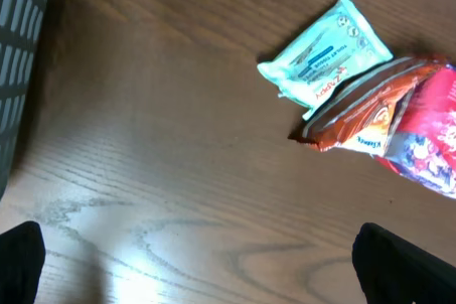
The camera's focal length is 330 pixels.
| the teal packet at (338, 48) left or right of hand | right |
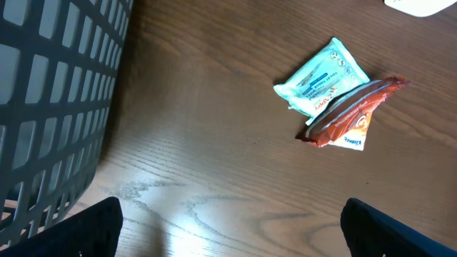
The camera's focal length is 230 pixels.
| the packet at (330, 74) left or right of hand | right |
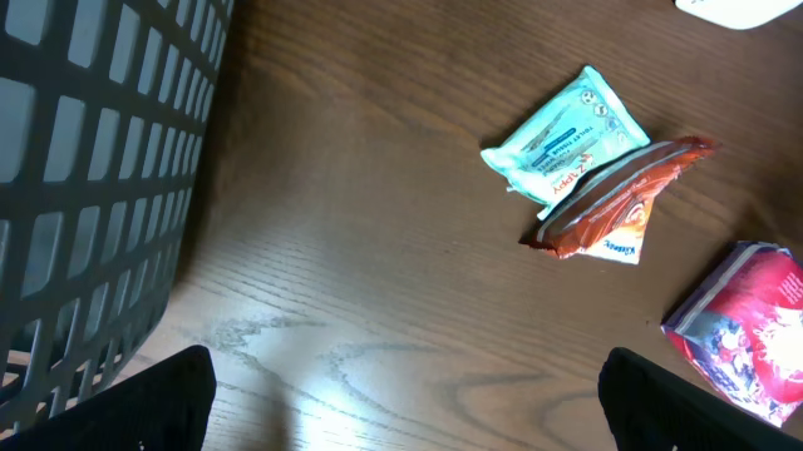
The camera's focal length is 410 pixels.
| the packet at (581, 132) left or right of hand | right |
